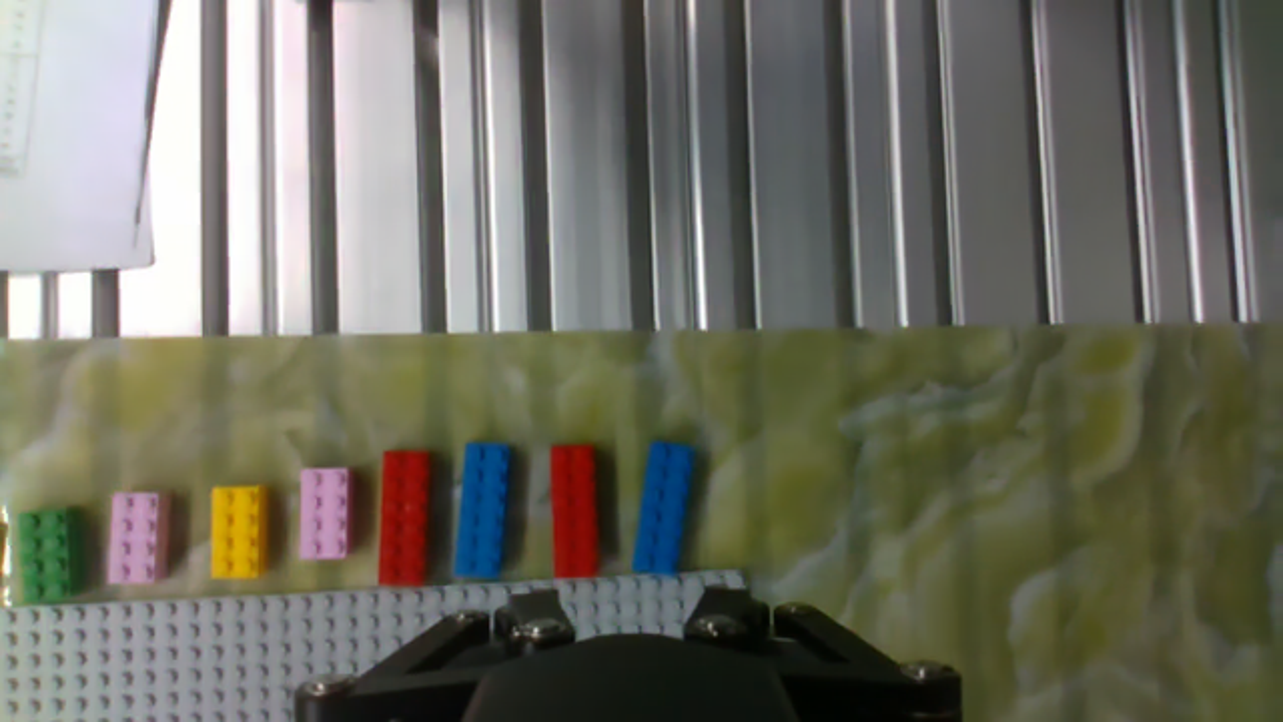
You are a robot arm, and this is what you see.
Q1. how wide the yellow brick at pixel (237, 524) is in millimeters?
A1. Around 19mm across.

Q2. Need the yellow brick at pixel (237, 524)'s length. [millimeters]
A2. Maybe 32mm.

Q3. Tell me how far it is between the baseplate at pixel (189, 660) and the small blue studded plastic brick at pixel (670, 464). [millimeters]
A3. Roughly 185mm.

